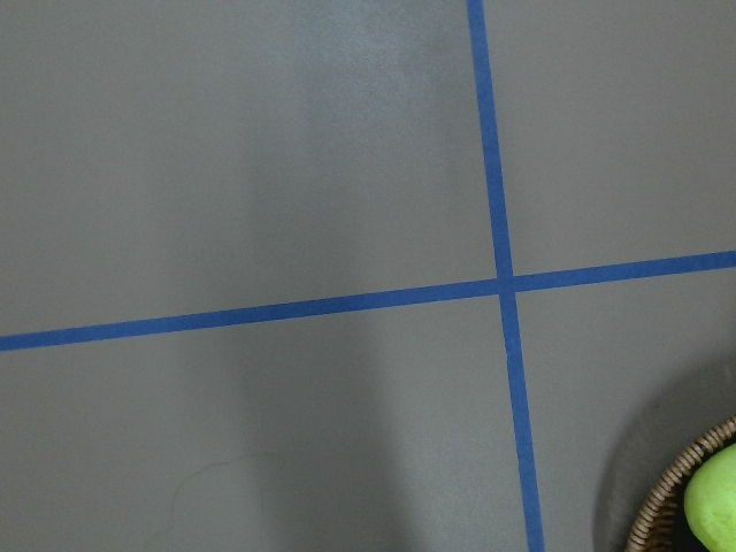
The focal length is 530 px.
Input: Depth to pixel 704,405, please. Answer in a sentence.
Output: It's 32 cm away.
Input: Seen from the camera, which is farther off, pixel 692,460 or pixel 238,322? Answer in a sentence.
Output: Pixel 238,322 is further.
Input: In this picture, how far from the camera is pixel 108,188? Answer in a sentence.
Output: It's roughly 35 cm from the lens.
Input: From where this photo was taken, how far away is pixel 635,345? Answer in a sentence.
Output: It's roughly 32 cm from the lens.
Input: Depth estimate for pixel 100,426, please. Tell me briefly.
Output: About 35 cm from the camera.
